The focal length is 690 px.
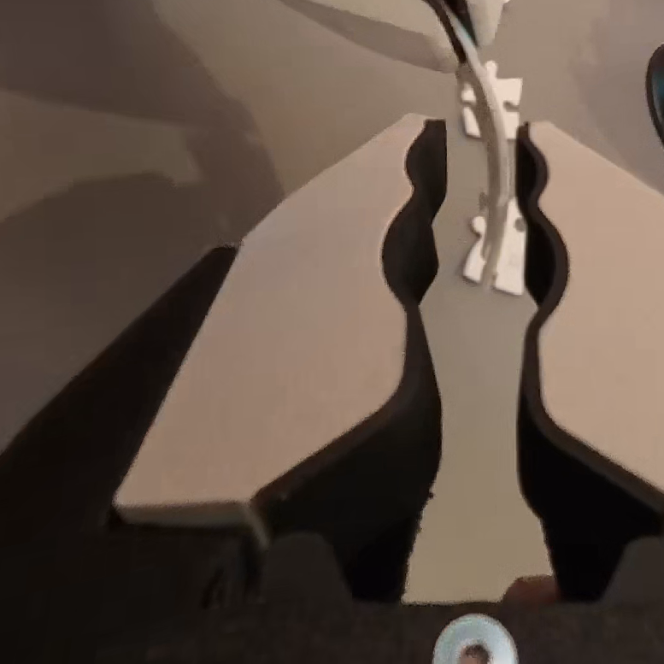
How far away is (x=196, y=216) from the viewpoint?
0.679ft

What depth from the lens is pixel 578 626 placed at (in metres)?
0.054

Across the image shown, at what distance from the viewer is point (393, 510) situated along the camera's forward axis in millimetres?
79

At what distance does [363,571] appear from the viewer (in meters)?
0.208

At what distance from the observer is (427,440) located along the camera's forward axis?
0.081 m

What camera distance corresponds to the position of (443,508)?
0.220 metres

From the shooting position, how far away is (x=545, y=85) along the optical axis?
0.890 feet

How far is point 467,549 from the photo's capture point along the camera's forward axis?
0.221 meters

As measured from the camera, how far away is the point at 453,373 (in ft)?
0.752
